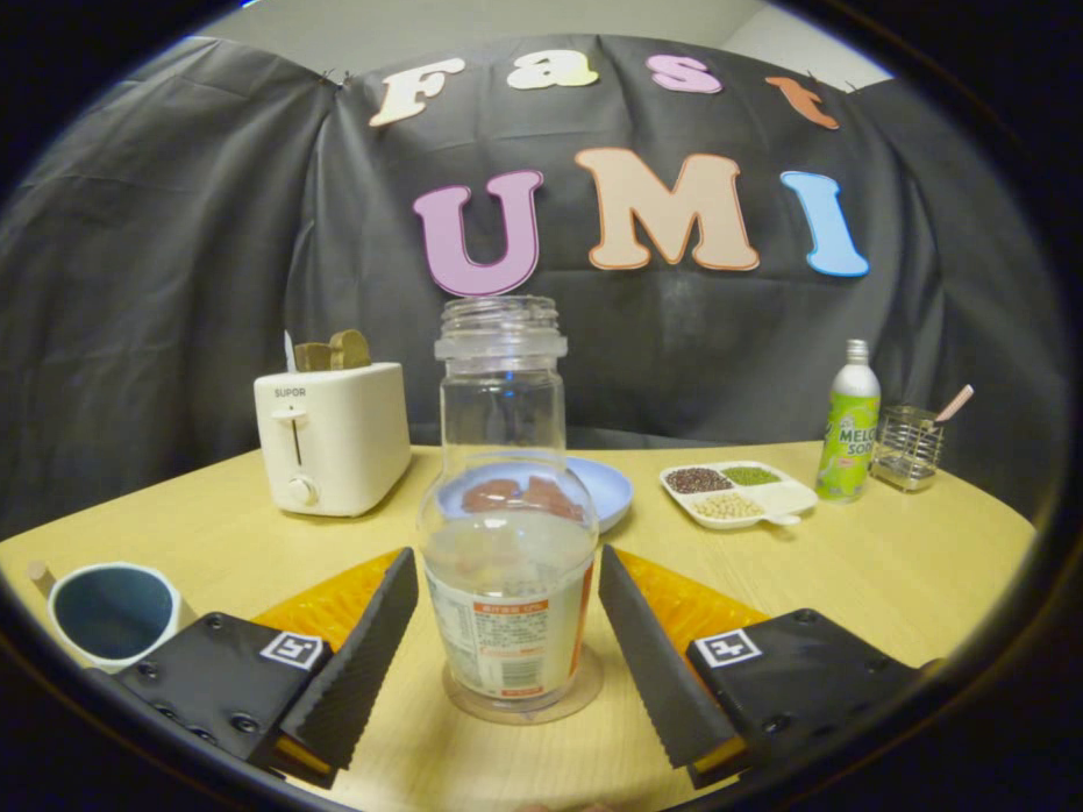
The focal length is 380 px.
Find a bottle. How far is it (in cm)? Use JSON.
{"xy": [507, 521], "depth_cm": 10.8}
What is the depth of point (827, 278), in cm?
54.4
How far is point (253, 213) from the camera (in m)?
0.700
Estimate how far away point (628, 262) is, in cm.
67.0
